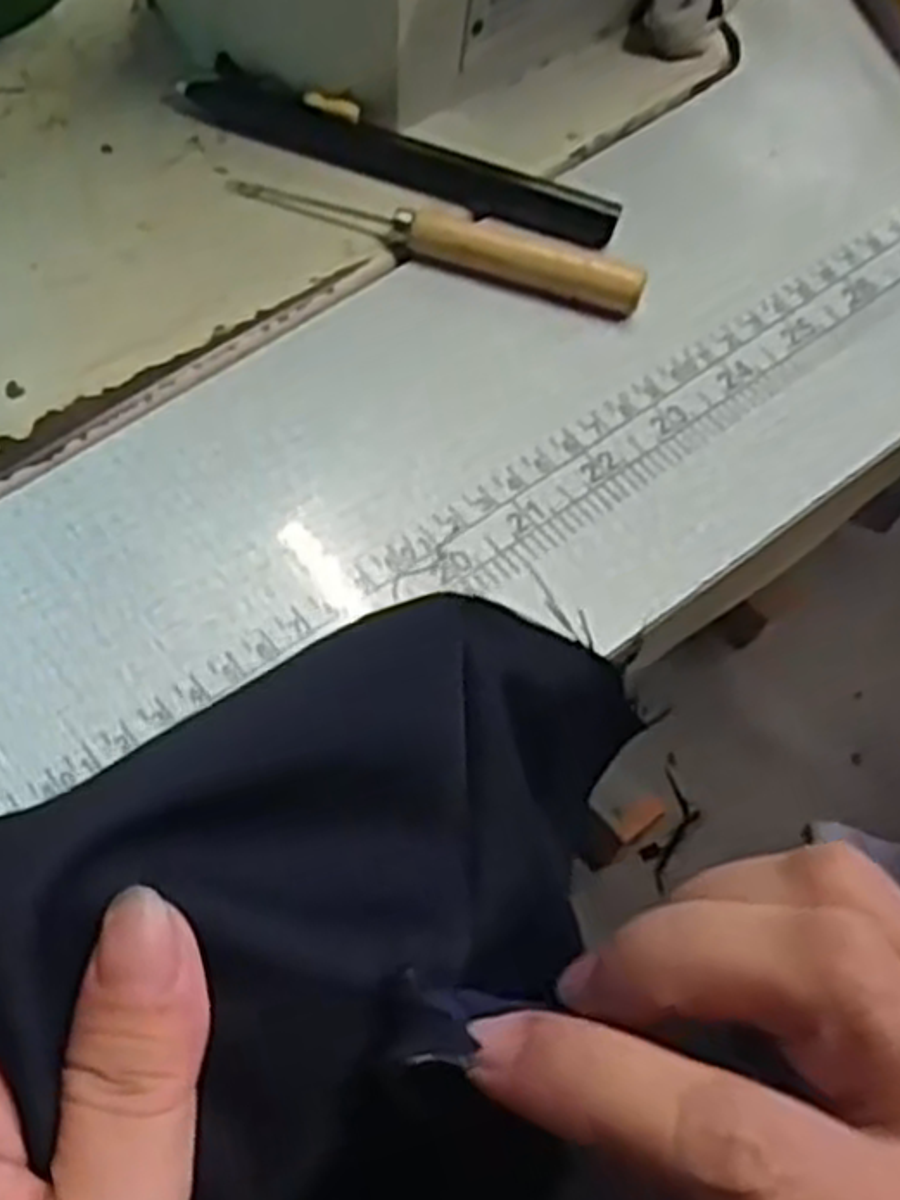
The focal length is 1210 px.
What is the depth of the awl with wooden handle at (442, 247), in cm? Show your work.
Edge pixels: (230, 180), (639, 305)
Physical size ≈ 12.0 cm
Size in pixels = √((639 - 230)² + (305 - 180)²) = 428 px
Distance from the camera = focal length × physical size / size in pixels = 1210 × 12.0 / 428 = 33.9 cm
